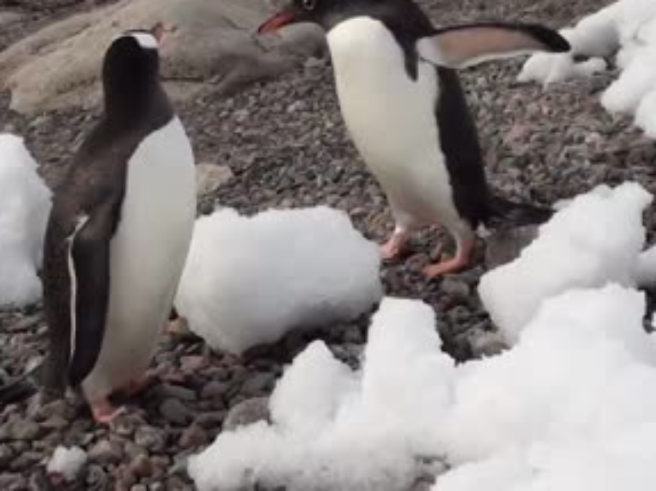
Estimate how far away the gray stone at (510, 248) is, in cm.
384.2
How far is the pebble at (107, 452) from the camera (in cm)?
310.0
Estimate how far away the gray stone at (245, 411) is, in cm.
305.9
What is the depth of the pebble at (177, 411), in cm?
328.9
